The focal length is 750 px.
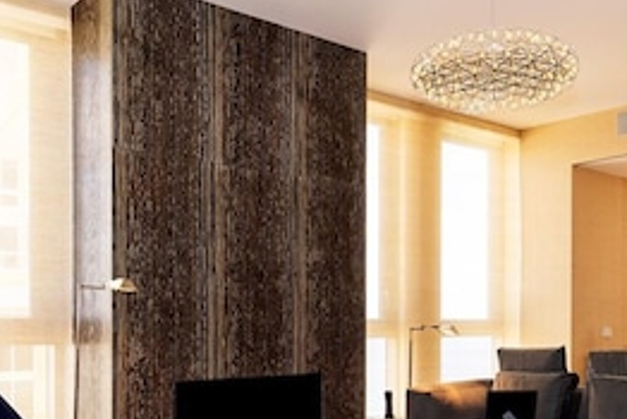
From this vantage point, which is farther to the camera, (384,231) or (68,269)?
(384,231)

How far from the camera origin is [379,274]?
671cm

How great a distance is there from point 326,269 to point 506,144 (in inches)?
127

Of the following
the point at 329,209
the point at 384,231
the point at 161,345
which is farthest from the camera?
the point at 384,231

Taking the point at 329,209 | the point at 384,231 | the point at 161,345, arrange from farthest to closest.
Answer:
the point at 384,231
the point at 329,209
the point at 161,345

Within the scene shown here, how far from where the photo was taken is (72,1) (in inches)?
210

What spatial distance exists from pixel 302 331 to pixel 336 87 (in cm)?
188

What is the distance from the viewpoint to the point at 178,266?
4877mm

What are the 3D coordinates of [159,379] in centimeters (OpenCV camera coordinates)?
(-97, 109, 470)

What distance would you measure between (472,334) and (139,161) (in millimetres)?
4027

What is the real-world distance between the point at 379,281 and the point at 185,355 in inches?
93.5

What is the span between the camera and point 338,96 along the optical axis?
5.91m

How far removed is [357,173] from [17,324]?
268cm

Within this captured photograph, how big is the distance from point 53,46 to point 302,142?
5.79ft

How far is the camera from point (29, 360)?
4.93 metres

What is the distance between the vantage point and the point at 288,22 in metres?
5.60

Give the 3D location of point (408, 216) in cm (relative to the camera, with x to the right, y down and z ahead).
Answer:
(89, 9, 696)

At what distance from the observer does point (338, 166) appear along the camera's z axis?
5.83 metres

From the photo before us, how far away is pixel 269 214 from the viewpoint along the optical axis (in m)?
5.37

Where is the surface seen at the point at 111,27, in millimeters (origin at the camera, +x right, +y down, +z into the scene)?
(-1206, -1063, 4861)

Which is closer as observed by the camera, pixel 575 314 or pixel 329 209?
pixel 329 209

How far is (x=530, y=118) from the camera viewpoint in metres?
7.58
